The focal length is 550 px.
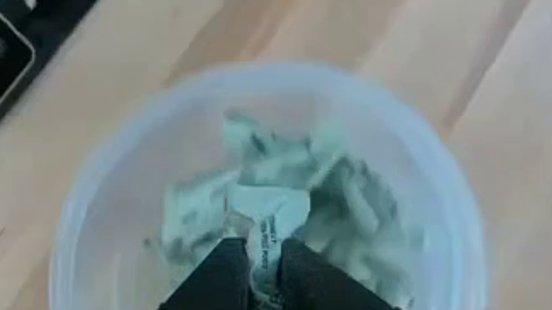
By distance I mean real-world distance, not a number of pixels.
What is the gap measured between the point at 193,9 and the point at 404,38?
0.102 meters

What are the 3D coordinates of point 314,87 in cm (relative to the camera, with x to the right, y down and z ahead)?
(1.0, -1.8, 15.2)

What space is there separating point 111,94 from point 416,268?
17.8cm

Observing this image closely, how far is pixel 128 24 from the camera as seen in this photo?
27.9 cm

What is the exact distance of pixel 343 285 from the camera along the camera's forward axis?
0.085 metres

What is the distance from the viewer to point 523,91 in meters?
0.234

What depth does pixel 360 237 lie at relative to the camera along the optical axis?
14.0cm

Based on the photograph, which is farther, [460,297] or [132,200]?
[132,200]

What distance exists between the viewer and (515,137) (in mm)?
227

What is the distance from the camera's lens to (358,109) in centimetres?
14.8

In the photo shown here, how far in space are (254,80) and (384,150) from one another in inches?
1.57

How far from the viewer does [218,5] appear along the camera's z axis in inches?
10.83

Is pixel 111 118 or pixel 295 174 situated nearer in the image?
pixel 295 174

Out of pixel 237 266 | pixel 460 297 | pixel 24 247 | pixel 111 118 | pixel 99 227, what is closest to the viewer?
pixel 237 266

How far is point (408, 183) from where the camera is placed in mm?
140

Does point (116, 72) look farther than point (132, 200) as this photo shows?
Yes

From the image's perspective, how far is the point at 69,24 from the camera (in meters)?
0.281

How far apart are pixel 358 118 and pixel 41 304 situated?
159 millimetres

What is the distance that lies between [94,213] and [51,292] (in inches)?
0.95

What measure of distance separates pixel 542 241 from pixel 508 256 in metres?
0.013

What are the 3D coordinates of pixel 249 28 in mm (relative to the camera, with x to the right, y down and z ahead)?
(-13, -60, 267)

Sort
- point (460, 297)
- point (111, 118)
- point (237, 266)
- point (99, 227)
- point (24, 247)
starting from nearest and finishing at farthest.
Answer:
point (237, 266)
point (460, 297)
point (99, 227)
point (24, 247)
point (111, 118)

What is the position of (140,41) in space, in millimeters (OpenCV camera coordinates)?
(-68, -56, 273)
